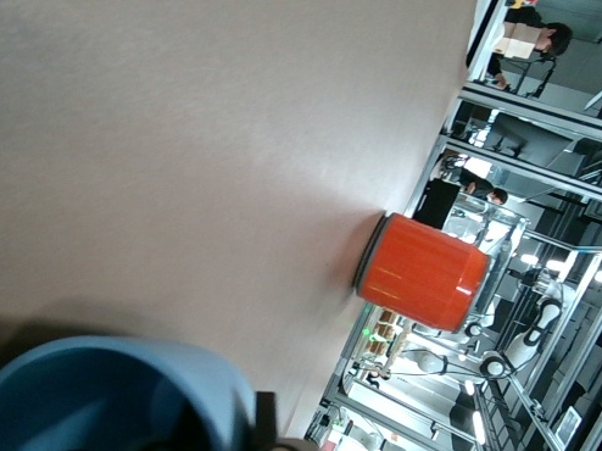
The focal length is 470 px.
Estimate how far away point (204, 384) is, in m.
0.13
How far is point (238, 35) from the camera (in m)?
0.18
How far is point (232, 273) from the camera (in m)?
0.28
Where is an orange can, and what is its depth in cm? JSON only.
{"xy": [422, 273], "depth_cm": 86.1}
